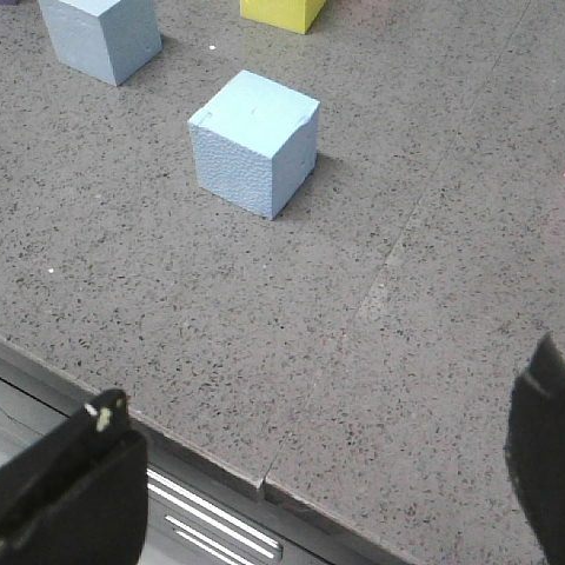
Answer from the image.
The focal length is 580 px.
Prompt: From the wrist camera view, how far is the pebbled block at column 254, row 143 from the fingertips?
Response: About 25.6 centimetres straight-line.

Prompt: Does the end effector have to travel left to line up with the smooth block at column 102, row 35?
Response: yep

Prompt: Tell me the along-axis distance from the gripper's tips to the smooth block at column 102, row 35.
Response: Close to 35.4 centimetres.

